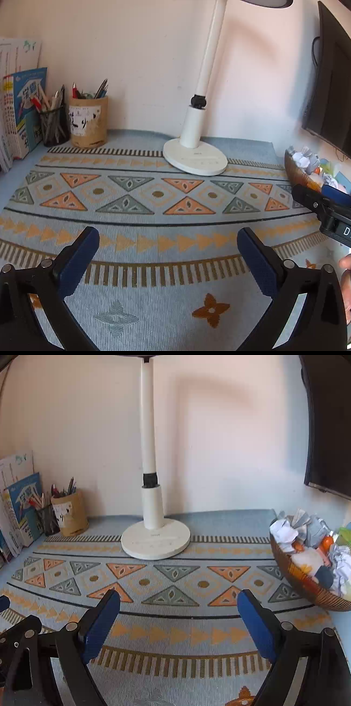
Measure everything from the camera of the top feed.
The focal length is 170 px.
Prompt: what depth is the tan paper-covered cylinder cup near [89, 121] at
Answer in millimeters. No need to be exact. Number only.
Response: 316

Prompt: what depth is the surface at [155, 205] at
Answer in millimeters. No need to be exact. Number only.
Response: 254

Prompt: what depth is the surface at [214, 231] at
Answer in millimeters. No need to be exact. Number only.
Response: 230

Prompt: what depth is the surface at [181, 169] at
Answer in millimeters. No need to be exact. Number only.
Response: 341

